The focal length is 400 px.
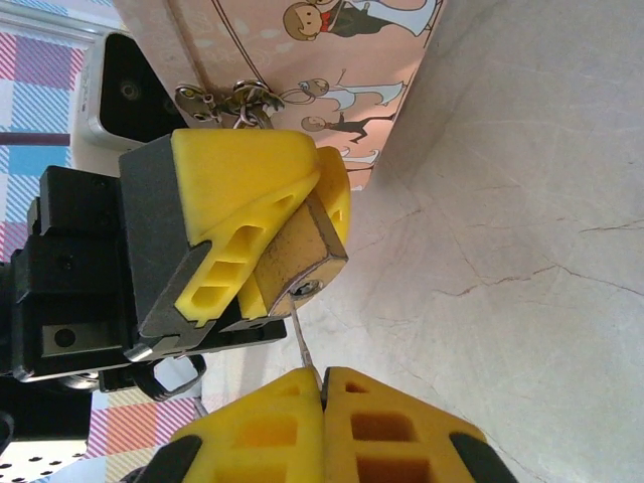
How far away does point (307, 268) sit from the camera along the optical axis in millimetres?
106

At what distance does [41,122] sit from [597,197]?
0.89m

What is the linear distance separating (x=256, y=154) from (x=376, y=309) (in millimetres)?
173

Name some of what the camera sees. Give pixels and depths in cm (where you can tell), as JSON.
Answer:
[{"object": "thin silvery key", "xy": [305, 352]}, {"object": "boxy brass padlock", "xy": [294, 264], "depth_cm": 10.8}]

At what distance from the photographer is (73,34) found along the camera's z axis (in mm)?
758

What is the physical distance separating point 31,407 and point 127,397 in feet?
2.12

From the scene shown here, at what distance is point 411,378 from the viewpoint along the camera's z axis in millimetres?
222

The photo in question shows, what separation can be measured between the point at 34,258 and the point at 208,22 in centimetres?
8.6

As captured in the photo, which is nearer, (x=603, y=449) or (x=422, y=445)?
(x=422, y=445)

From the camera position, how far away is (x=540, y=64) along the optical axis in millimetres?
158

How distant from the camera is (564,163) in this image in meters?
0.15

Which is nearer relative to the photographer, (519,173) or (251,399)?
(251,399)

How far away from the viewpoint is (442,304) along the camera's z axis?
202 mm

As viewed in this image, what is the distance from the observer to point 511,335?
166mm

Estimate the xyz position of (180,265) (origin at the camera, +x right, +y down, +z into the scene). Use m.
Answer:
(-0.034, 0.006, 0.098)

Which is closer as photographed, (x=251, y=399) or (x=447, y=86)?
(x=251, y=399)

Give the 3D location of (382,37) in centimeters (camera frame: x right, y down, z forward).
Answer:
(2.0, -6.2, 11.9)

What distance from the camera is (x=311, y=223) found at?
0.11 meters
